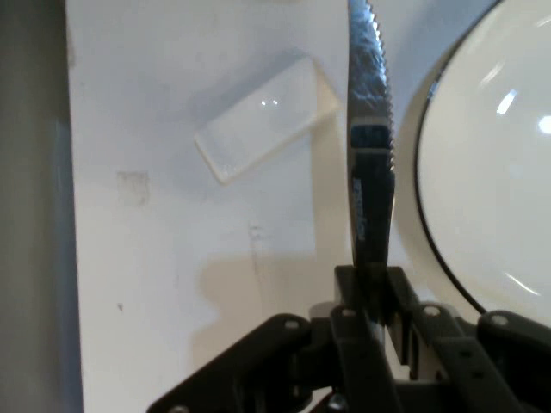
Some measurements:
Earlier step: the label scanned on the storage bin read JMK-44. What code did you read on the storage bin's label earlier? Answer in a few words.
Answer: JMK-44
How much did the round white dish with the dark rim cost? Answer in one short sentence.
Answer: I can't tell its price from the photo.
Now find how far the serrated blade at (368, 129) is from the surface at (3, 329). (in centimetres) Number only.
Answer: 55.3
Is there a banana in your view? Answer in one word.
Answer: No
How far away from the viewer does the serrated blade at (368, 129) sit (centimetres)? Number only.
Answer: 16.2
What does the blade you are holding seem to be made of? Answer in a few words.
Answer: Shiny metal, likely steel
